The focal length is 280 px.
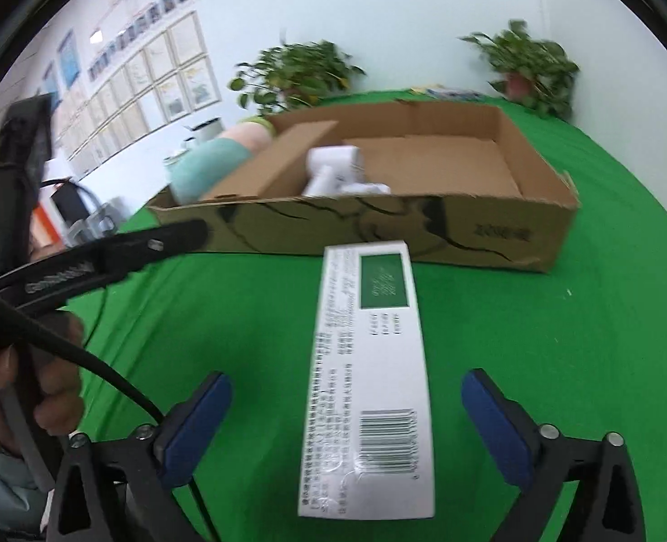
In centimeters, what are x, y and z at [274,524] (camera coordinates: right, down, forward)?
(-3.9, 15.4, 11.5)

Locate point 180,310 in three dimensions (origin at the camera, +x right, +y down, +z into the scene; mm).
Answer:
(-165, 40, 267)

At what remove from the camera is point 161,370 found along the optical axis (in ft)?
0.704

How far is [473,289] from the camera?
21.6 cm

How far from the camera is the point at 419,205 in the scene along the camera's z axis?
0.202m

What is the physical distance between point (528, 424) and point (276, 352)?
184mm

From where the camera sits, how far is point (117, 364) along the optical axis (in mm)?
229

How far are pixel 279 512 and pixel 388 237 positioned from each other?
22.7cm

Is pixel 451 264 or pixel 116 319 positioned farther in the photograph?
pixel 116 319

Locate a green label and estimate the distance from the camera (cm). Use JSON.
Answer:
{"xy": [384, 281], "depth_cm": 19.1}

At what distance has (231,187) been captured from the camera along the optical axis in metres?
0.282

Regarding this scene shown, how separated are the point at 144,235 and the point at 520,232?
257 millimetres

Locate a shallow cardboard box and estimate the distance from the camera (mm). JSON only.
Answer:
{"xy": [503, 239], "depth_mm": 199}

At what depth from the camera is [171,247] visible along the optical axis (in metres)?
0.134

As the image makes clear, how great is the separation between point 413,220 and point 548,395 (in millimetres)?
171

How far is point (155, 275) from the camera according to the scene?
32.6 centimetres

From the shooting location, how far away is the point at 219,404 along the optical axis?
0.089 metres

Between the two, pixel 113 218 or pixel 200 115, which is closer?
pixel 200 115
